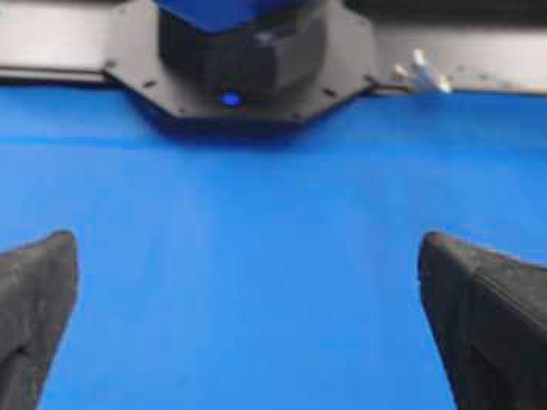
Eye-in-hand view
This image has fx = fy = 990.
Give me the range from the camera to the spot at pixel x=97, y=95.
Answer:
About 28.4 in
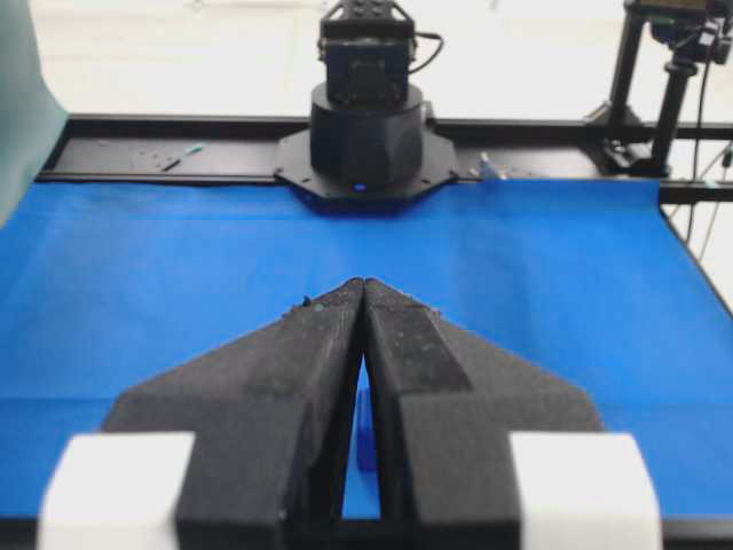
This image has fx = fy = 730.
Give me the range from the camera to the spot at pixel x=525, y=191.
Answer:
About 30.8 in
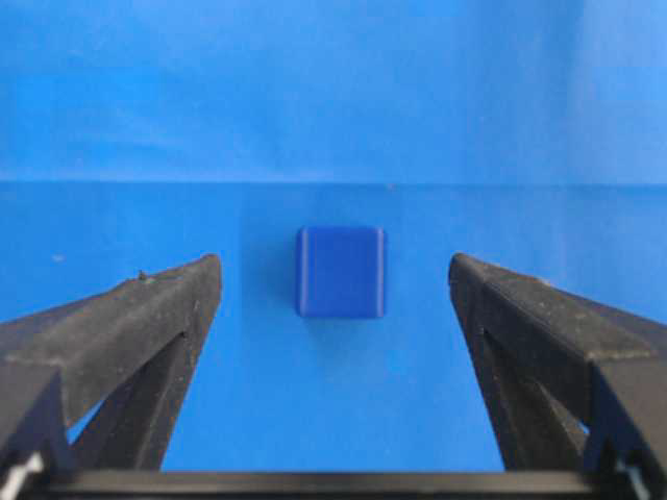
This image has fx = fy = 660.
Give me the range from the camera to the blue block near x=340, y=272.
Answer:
About 11.7 in
